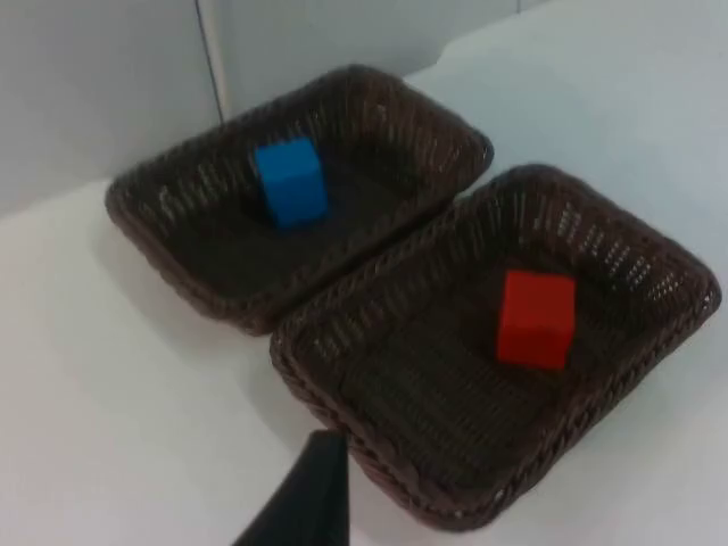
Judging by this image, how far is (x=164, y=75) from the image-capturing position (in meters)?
0.648

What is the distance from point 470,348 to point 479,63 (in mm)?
406

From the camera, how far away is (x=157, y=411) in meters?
0.516

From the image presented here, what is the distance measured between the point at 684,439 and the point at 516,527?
0.459 ft

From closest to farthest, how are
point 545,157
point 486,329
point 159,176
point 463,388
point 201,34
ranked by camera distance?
point 463,388, point 486,329, point 159,176, point 201,34, point 545,157

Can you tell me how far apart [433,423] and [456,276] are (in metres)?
0.134

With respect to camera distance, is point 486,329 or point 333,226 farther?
point 333,226

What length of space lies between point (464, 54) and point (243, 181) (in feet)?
1.090

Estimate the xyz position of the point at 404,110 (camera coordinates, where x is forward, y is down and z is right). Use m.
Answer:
(0.648, -0.163, 0.033)

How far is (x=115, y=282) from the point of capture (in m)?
0.596

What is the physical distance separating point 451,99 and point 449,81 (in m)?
0.034

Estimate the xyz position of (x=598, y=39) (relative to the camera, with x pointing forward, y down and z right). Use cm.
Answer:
(82.6, -29.0, 27.0)

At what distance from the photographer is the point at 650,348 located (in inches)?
18.57

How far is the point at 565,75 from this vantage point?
779 millimetres

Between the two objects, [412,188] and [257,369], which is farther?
[412,188]

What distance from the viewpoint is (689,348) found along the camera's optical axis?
0.544 meters

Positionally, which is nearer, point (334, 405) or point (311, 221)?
point (334, 405)

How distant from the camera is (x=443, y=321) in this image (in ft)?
1.796

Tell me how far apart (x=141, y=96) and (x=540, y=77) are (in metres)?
0.425

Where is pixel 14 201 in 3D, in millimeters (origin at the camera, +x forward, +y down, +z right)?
(643, -77, -324)

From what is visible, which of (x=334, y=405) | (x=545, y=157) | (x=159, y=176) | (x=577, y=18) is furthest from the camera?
(x=577, y=18)

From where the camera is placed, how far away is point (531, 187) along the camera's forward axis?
579 millimetres

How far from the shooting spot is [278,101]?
63.8 cm
